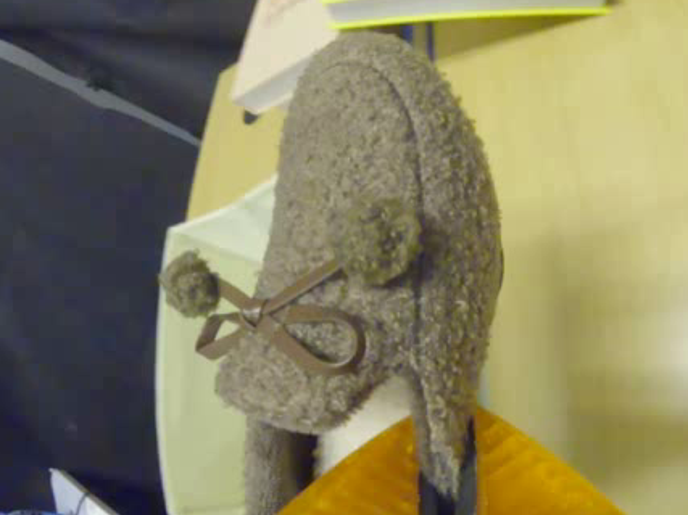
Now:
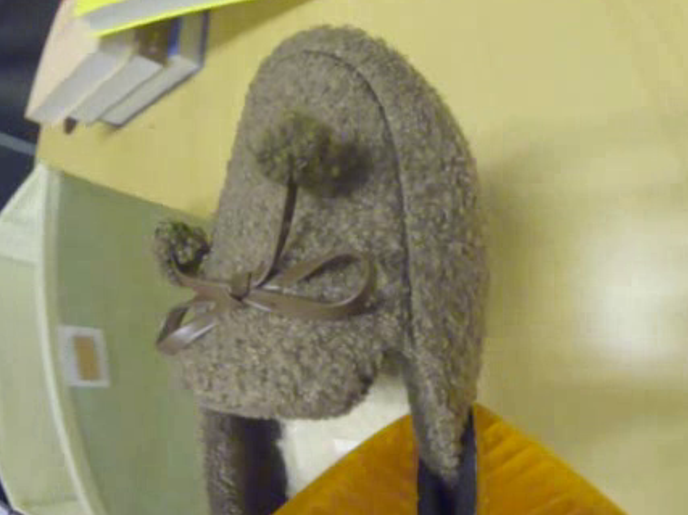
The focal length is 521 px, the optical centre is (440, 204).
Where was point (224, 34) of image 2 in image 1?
[454, 47]
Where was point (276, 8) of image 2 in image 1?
[517, 29]
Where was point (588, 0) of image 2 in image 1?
out of view
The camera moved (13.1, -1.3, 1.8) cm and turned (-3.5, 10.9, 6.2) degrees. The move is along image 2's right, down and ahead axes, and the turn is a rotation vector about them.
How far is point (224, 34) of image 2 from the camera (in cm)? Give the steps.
Match in image 1: (454, 47)
Lens distortion: too large to triangulate
Depth by eye ≈ 49.7 cm
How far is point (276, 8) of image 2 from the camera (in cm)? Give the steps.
Match in image 1: (517, 29)
Lens distortion: too large to triangulate
Depth by eye ≈ 46.9 cm
